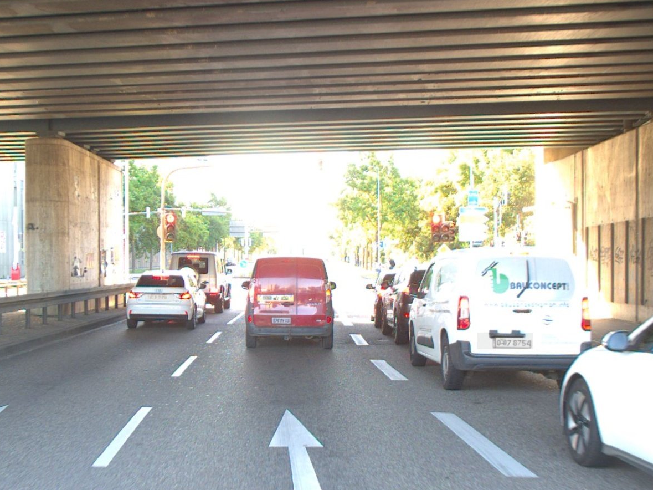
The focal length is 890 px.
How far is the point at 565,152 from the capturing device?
102 feet

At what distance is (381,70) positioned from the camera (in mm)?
17565

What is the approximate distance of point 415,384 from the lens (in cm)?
1257

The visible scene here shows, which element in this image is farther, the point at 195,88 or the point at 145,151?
the point at 145,151

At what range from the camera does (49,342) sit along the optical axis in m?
17.6

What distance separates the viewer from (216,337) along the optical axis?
65.7 ft

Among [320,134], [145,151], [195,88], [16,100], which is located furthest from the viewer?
[145,151]

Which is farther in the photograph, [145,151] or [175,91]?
[145,151]

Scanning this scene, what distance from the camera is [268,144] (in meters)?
28.5

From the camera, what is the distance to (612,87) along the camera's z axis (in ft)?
65.4

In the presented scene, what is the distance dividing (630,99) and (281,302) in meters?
11.4

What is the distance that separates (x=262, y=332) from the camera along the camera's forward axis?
17.3 metres

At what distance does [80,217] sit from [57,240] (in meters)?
1.75

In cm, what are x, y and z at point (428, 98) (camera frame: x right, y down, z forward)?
(236, -323, 2115)

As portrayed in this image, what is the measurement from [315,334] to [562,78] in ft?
23.7

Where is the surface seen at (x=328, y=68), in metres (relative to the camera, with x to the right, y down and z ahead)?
(0.02, -3.25, 17.42)

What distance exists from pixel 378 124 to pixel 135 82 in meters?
8.83

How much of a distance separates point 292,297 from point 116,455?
400 inches

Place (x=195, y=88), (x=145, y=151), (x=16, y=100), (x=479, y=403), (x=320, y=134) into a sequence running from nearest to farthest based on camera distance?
(x=479, y=403)
(x=195, y=88)
(x=16, y=100)
(x=320, y=134)
(x=145, y=151)

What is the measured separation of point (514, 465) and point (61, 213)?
19445mm

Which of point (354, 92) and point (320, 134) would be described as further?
point (320, 134)

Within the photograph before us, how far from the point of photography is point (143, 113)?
862 inches

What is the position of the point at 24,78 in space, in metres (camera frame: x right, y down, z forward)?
(-5.94, -3.12, 17.27)
